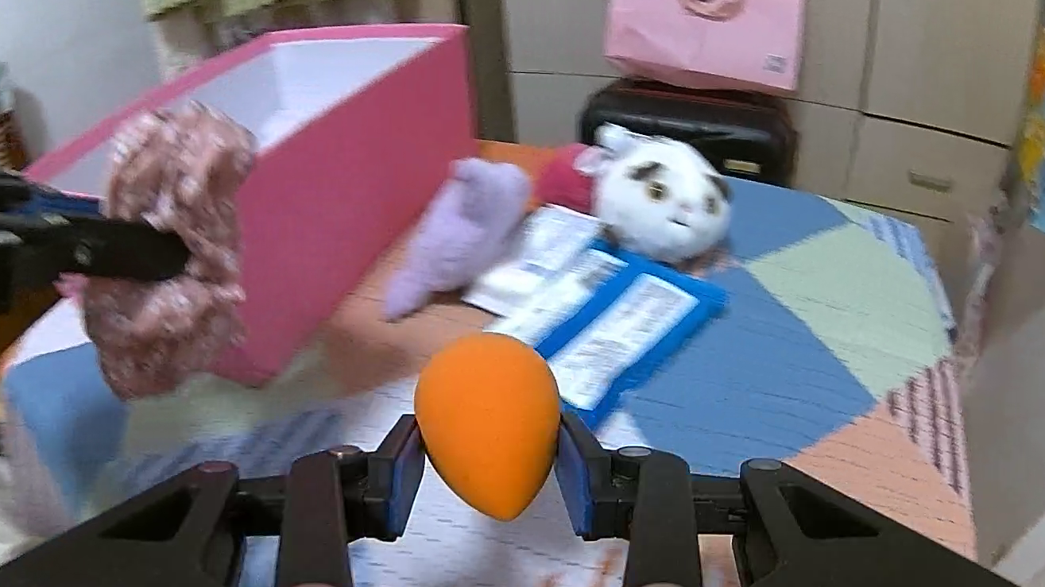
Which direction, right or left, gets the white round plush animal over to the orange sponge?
left
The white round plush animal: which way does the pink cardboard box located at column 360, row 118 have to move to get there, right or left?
right
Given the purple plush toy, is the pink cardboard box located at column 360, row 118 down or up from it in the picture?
up
